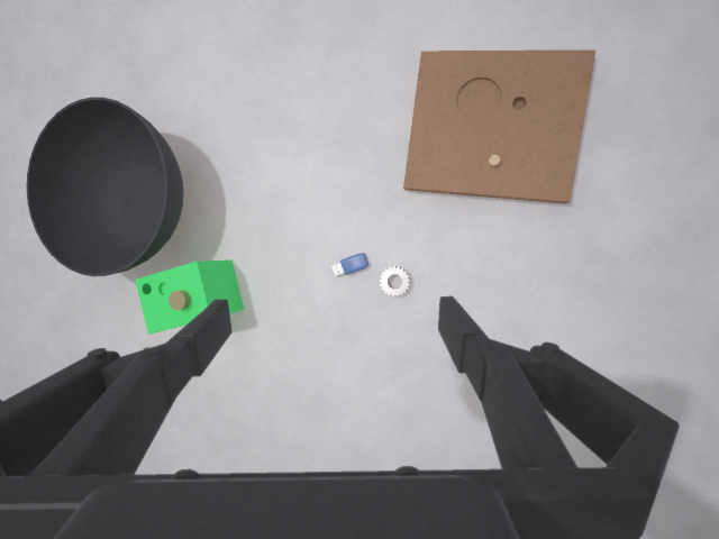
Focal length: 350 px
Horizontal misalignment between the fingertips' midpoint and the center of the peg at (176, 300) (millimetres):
230
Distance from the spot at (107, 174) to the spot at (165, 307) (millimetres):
217
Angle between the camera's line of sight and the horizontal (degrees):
76
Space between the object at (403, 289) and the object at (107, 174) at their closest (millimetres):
237
